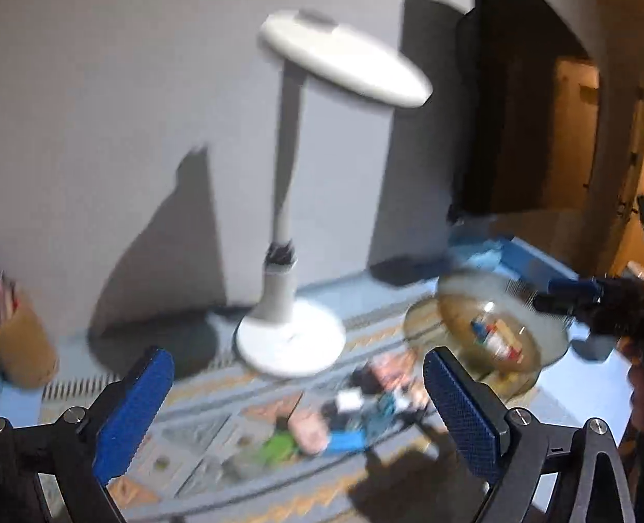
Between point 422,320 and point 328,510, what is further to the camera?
point 422,320

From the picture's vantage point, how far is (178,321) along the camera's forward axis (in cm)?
45.7

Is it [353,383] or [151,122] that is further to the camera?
[353,383]

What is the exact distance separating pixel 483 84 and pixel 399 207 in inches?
10.92

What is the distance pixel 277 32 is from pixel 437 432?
1.490 ft

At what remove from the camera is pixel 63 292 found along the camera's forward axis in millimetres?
345

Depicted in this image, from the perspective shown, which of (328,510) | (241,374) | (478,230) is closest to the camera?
(328,510)

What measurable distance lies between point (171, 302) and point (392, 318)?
36.5cm

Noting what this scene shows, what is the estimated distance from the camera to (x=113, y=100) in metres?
0.275

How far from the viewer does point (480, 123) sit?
0.437m

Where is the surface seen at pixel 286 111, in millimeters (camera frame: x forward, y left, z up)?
(322, 37, 166)

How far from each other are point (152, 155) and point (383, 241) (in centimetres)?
43.3

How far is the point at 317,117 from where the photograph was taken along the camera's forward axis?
1.364 ft

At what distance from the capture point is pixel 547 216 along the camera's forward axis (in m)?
0.999

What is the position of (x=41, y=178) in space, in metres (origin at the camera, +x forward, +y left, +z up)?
(0.266, 0.341, 0.102)

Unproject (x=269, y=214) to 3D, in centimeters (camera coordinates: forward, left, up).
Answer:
(45.7, 7.7, 6.9)

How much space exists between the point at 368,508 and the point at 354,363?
0.216 metres

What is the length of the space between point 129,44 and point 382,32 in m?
0.356

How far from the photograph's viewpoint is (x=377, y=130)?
47.3cm

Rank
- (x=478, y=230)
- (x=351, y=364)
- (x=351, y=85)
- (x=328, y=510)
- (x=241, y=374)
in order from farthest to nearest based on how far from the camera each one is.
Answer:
(x=478, y=230) > (x=351, y=364) > (x=241, y=374) > (x=328, y=510) > (x=351, y=85)

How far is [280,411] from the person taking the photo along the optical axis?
0.356 metres

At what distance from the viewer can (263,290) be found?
444mm

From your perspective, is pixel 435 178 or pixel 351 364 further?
pixel 435 178
